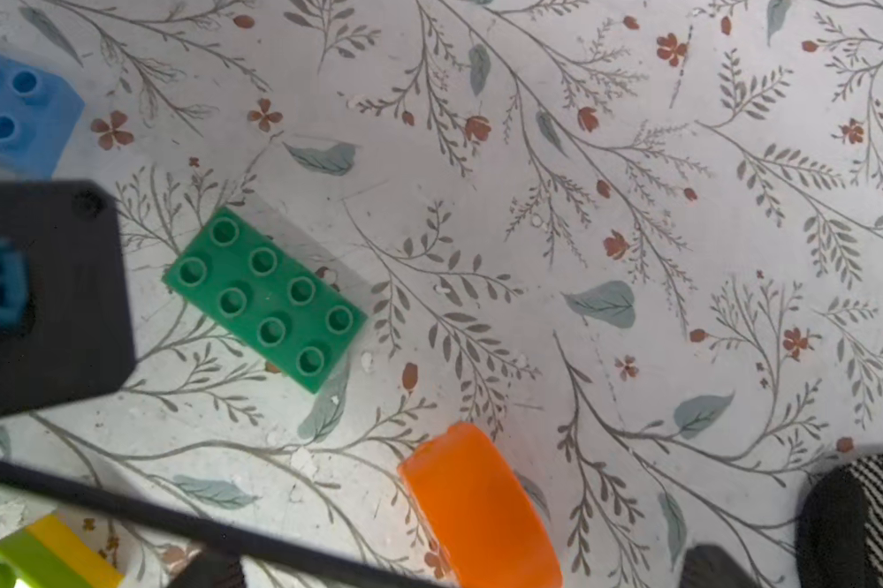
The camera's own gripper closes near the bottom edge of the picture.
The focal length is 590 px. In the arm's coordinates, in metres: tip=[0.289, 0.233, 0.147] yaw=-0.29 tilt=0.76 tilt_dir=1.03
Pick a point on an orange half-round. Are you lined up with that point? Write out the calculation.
Orange half-round: pixel (477, 516)
Going straight down, the gripper lands at: (382, 491)
Gap right in the image ≈ 0.028 m
Gap up in the image ≈ -0.004 m
Image right, in the arm's axes = (cos(yaw), sin(yaw)) = (cos(-0.29), sin(-0.29)) = (0.958, -0.286)
Image up, in the arm's axes = (-sin(yaw), cos(yaw)) = (0.286, 0.958)
Move = gap right × image right + gap up × image up = 0.028 × (0.958, -0.286) + (-0.004) × (0.286, 0.958) = (0.026, -0.012) m
Target = tip + move = (0.289, 0.233) + (0.026, -0.012) = (0.315, 0.221) m
Distance to move = √(0.026² + (-0.012)²) = 0.029 m
Lined up (within 0.02 m)? 0.029 ≥ 0.02, so no
